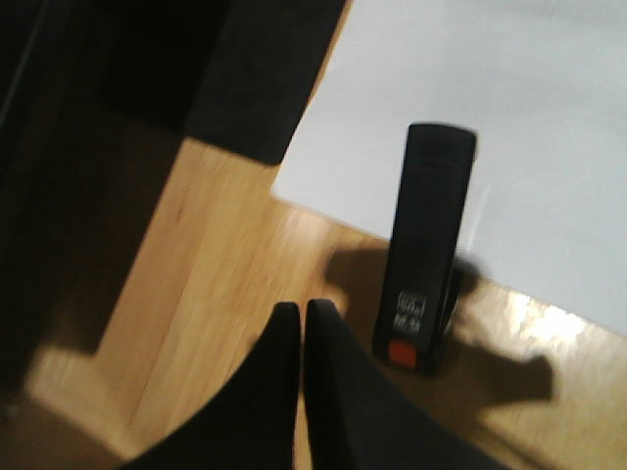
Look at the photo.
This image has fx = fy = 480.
Considering only width, is the stapler too wide to pass between fingers opened to 3 inches?
nope
Is the paper at (490, 117) located up or down from the stapler, as seen in the picture?
up
Which way must the paper at (490, 117) move to be centred horizontally in the photo, right or left?
left
Tell me which way the stapler should move sideways to be centred in the frame.
left
